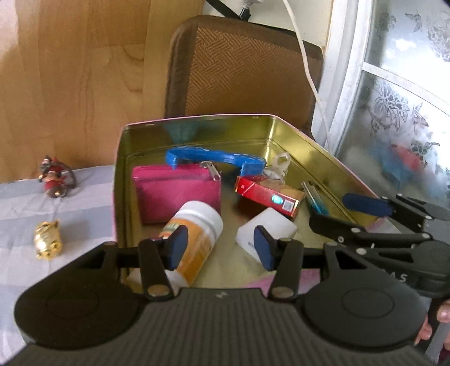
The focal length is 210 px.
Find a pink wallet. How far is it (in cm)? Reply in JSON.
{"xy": [174, 194], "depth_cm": 22.2}
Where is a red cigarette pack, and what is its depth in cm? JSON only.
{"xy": [264, 194], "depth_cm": 25.3}
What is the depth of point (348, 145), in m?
0.488
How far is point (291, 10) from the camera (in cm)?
21.4
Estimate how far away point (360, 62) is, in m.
0.367
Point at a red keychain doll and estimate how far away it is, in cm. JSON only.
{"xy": [53, 180], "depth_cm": 24.9}
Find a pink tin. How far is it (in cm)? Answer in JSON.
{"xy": [196, 118], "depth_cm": 35.9}
